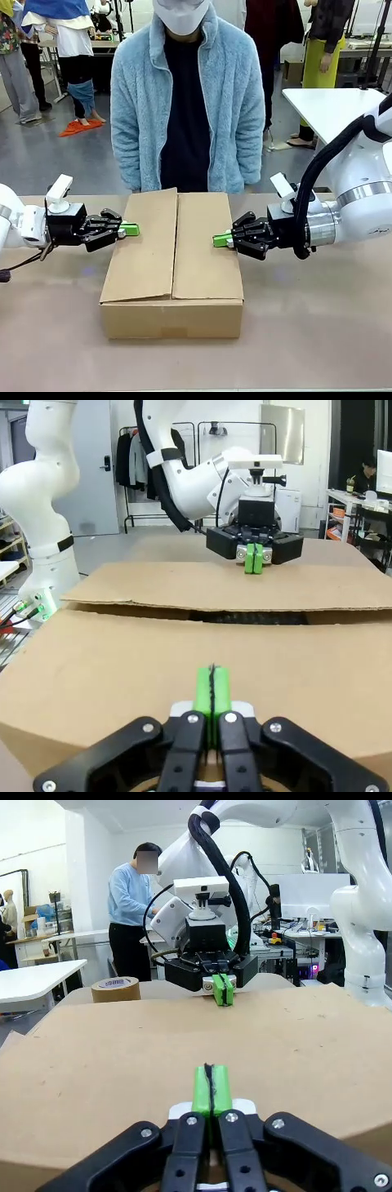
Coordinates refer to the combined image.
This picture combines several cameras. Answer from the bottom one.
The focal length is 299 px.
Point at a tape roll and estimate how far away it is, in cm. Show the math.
Location: (115, 990)
Endpoints: (91, 991), (139, 987)
Apparent size = √((139 − 91)² + (991 − 987)²) = 48 px
Actual size ≈ 10.4 cm
Depth = focal length × actual size / apparent size = 299 × 10.4 / 48 = 64.8 cm
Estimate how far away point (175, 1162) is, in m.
0.082
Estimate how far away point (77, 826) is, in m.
3.409
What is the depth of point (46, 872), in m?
4.723
